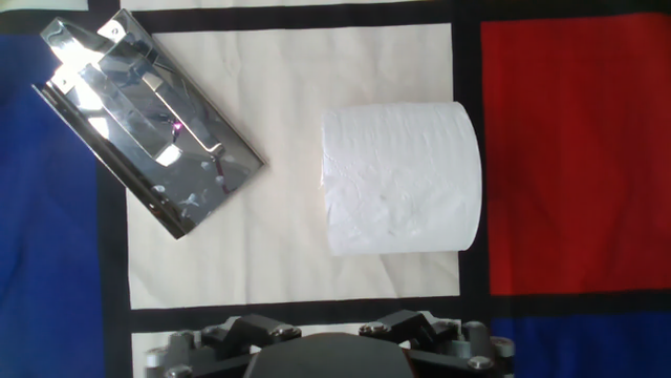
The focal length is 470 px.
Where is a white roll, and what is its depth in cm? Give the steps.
Position in the image: (399, 180)
Edges: (321, 181), (481, 174)
Size in pixels = sqrt((481 - 321)^2 + (181 - 174)^2) = 160 px
Physical size ≈ 10.9 cm
Distance from the camera = focal length * physical size / size in pixels = 470 * 10.9 / 160 = 32.0 cm
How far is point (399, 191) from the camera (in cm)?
32.3
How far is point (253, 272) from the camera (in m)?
0.43
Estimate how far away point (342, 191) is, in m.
0.32
